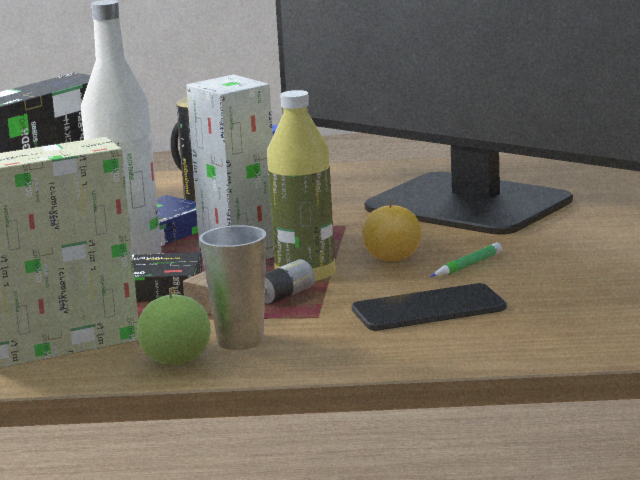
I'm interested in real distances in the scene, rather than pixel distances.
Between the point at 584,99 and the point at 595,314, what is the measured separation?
33.0 cm

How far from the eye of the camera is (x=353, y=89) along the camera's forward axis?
216.8 cm

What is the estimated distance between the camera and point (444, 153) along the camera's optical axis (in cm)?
494.4

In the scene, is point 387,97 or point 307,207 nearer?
point 307,207

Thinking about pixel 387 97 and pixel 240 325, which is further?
pixel 387 97

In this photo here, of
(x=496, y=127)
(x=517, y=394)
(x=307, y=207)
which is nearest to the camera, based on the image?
(x=517, y=394)

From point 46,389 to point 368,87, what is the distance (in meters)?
0.700

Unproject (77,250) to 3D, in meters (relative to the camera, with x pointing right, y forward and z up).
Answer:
(-0.240, 1.685, -0.010)

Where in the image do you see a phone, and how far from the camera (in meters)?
(428,306), 1.762 meters

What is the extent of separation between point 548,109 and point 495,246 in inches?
7.47

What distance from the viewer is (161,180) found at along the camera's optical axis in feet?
7.533

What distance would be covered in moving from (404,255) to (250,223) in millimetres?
178

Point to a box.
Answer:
[163, 273]

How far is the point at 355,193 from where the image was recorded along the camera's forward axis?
218.9cm

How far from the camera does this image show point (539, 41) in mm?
1979

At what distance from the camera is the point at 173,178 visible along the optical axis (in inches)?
90.64

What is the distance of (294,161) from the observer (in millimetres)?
1833

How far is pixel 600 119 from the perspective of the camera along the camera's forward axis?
195.8 centimetres

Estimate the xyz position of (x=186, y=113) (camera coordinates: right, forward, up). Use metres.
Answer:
(-0.167, 2.136, 0.158)
